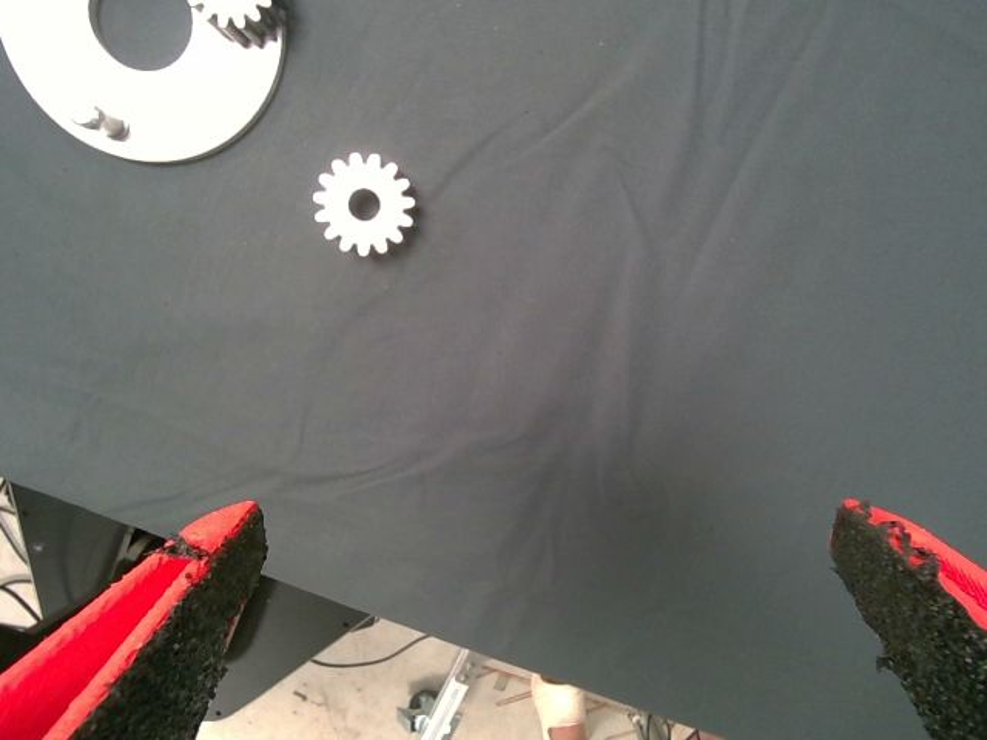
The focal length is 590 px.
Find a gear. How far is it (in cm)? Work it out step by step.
Pixel: (344, 188)
Edges: (320, 204), (414, 204)
Span in the image = 414 − 320 = 94 px
Actual span ≈ 4.9 cm
Distance = focal length × actual span / span in the image = 590 × 4.9 / 94 = 30.8 cm
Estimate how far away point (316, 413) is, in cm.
35.2
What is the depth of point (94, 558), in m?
0.95
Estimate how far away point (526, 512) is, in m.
0.38
